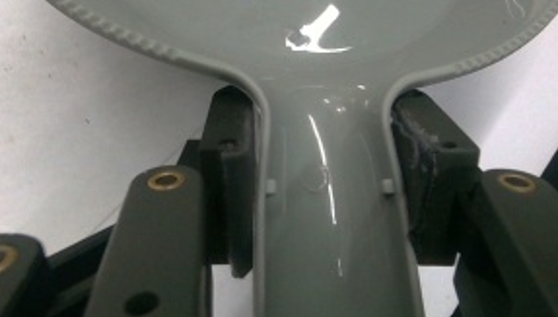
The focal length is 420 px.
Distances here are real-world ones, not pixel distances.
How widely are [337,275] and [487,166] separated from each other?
102 mm

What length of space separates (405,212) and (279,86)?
1.65 inches

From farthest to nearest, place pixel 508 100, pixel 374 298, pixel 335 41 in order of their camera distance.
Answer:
pixel 508 100 → pixel 335 41 → pixel 374 298

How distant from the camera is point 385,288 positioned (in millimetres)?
79

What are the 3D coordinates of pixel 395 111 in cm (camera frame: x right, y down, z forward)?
(2.7, -1.1, 9.5)

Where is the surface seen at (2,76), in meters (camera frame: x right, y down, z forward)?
(-0.096, -0.028, 0.148)

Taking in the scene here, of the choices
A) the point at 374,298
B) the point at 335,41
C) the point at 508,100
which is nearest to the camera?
the point at 374,298

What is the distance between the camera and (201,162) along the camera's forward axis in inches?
3.16

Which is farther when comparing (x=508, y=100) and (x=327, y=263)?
(x=508, y=100)

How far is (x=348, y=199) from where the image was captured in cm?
8.8

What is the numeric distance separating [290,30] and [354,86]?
36mm

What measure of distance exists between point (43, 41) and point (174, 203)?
0.117m

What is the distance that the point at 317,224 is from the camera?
0.282 feet

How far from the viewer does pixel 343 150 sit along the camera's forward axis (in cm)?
9.3

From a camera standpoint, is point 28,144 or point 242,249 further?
point 28,144

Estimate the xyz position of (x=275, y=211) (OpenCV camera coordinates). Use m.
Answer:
(-0.001, 0.011, 0.087)

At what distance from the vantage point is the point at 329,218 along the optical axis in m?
0.086

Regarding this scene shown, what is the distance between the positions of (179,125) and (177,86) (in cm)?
1.5

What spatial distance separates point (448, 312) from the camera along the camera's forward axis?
13.8 cm

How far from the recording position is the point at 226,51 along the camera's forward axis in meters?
0.120

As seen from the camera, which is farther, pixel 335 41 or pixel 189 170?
pixel 335 41

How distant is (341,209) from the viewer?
0.087 meters

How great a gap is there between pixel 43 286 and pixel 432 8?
12.7 centimetres
